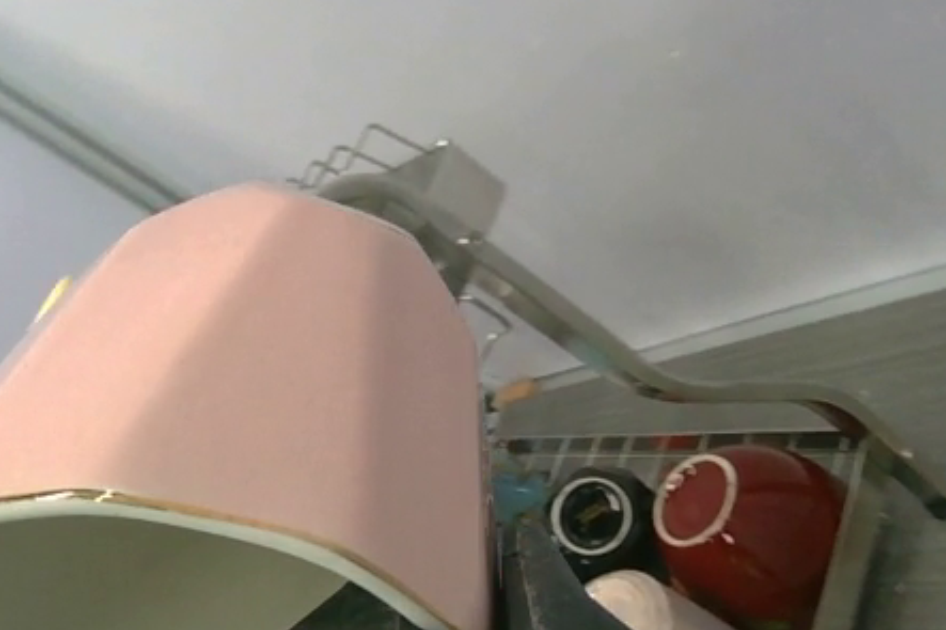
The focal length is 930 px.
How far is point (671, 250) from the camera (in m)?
0.721
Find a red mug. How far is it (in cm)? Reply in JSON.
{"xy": [748, 502], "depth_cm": 49.7}
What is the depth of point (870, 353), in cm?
63.8
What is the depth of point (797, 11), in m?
0.506
